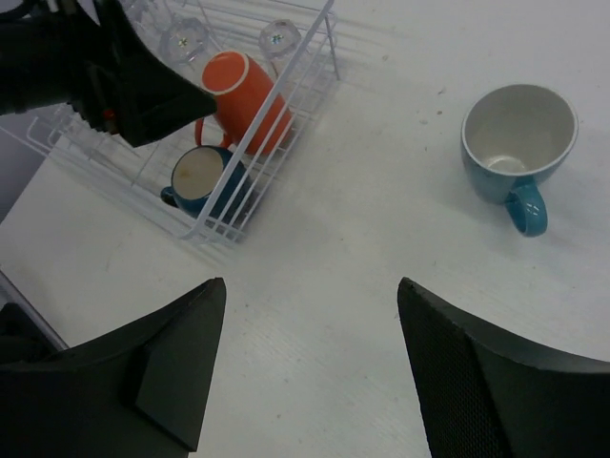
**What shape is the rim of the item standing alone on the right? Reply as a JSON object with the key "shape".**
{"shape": "round"}

**In this picture, how far from the camera is the light-blue mug located at column 519, row 134 (inches)? Leave out the unit.**
13.3

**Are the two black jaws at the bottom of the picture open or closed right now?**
The jaws are open, with a wide gap between them.

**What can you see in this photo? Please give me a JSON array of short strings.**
["white wire rack", "orange mug", "teal mug in the rack", "teal mug on the table", "clear glasses", "white table", "black gripper jaws", "black robot part at upper left"]

